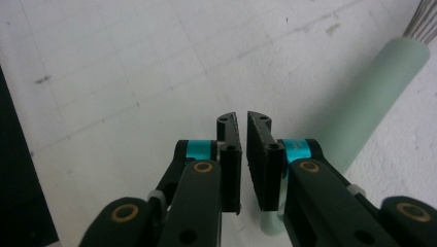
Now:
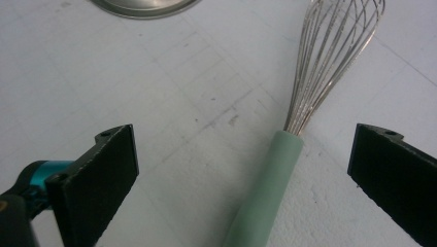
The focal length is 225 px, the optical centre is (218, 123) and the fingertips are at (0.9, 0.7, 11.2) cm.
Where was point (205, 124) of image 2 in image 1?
[297, 26]
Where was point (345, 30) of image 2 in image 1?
out of view
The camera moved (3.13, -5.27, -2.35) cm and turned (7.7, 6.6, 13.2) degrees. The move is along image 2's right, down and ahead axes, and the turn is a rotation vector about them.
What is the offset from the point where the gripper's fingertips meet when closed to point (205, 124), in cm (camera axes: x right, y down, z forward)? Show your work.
In image 1: (297, 26)
Lens distortion: small
Corrected for the turn = (297, 26) rotated by (-7.7, -6.6, -13.2) degrees = (247, 51)
Disparity in y = 51 - 124 = -73 px
Pixels from centre = 51 - 123 = -72 px
Depth = (focal length * move down - pixels from centre * move ahead) / disparity = (225 * (-5.27) - (-72) * (-2.35)) / (-73) = (-1185.75 - 169.2) / (-73) = -1354.95 / (-73) = 18.6 cm
Right of the camera = (x - centre x) * depth / focal length = (205 - 218) * 18.6 / 225 = -1.1 cm
Down from the camera = (y - centre y) * depth / focal length = (124 - 123) * 18.6 / 225 = 0.1 cm
Offset = (right, down, depth) - fingertips = (-1.1, 0.1, 18.6) - (0.9, 0.7, 11.2) = (-2.0, -0.6, 7.4) cm
Is that point where the fingertips would close? no
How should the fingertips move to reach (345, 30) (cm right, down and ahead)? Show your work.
In image 1: out of view, so can't triangulate
Depth by eye: about 21.6 cm
Right of the camera: about 12.4 cm
Down from the camera: about -9.0 cm
Offset = (right, down, depth) - fingertips = (12.4, -9.0, 21.6) - (0.9, 0.7, 11.2) = (11.5, -9.7, 10.4) cm
Is that point where the fingertips would close? no
